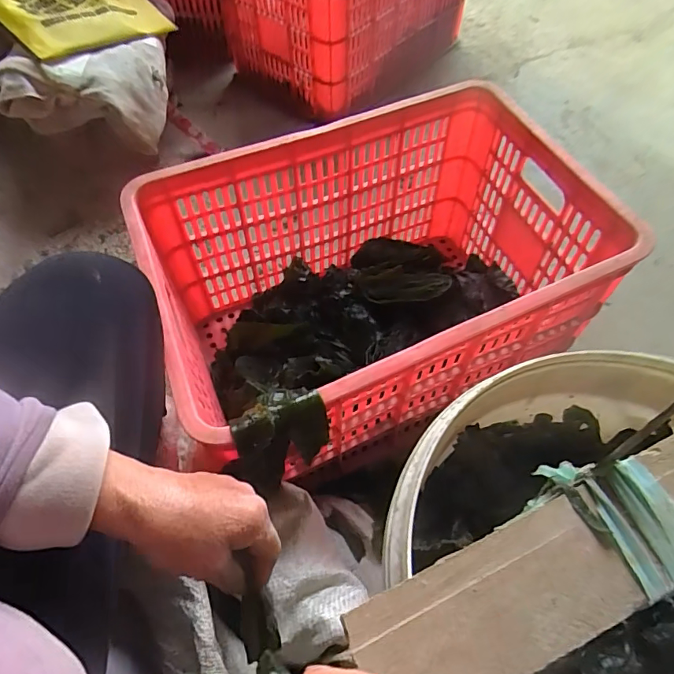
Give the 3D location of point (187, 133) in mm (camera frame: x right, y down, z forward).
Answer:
(-315, -430, 1019)

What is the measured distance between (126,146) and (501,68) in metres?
0.954

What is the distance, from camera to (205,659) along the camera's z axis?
385mm

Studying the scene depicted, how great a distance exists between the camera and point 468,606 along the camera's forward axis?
9.42 inches

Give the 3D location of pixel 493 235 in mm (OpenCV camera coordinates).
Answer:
(254, -166, 783)

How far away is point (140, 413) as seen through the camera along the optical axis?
45.6 cm

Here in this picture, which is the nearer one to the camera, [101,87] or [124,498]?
[124,498]

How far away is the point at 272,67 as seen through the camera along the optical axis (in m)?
1.094

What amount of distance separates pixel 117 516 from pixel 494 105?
69.3 cm

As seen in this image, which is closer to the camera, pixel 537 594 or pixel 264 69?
pixel 537 594

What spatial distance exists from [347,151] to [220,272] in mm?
262

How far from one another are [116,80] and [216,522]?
0.878 metres

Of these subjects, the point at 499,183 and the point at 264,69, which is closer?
the point at 499,183

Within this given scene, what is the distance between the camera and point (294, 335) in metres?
0.699

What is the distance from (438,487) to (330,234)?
50.3 centimetres

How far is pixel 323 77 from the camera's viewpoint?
1055 millimetres

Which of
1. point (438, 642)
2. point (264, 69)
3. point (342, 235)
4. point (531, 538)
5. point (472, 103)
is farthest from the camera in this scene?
point (264, 69)

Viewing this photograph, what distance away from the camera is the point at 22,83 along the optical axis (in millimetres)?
820

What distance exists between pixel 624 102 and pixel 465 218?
0.587m

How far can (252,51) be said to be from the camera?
110.3cm

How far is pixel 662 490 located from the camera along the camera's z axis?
0.264 metres

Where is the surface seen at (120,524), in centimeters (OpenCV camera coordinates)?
(-12.2, 10.5, 27.0)

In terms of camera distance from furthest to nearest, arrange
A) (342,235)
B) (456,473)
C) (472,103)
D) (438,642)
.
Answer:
(342,235)
(472,103)
(456,473)
(438,642)
